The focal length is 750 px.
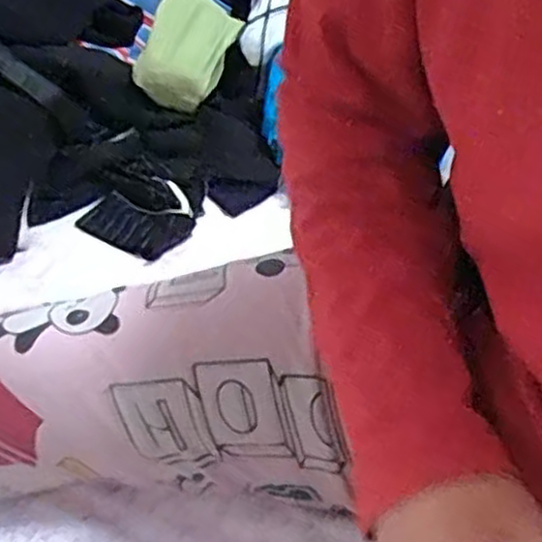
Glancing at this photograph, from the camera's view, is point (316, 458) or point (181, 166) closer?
point (316, 458)

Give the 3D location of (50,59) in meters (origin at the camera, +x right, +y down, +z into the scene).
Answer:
(-0.220, -0.211, 0.749)

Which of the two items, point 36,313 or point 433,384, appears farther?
point 36,313

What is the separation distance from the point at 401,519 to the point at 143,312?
226 mm

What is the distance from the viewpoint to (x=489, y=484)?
29.8 cm

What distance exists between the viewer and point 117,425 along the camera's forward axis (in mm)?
455

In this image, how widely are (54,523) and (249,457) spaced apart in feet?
0.520

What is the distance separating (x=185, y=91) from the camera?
2.438ft

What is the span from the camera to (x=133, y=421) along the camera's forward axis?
1.480ft

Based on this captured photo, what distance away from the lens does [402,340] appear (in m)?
0.338

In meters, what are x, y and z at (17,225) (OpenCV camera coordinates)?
(-0.241, -0.044, 0.730)

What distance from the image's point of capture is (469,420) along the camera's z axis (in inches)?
12.85

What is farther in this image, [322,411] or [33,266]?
[33,266]

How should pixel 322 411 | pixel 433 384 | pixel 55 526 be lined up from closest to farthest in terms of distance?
pixel 433 384
pixel 322 411
pixel 55 526

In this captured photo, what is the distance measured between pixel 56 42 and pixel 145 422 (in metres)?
0.463

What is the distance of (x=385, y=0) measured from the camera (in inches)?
11.98

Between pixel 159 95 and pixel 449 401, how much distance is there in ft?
1.612

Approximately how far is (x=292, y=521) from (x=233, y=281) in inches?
6.52

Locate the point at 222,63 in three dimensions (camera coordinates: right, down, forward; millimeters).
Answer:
(-54, -227, 814)

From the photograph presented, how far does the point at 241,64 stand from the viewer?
0.806 m

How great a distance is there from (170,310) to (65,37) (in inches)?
16.47

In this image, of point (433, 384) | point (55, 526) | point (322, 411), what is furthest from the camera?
point (55, 526)

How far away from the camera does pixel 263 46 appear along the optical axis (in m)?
0.798
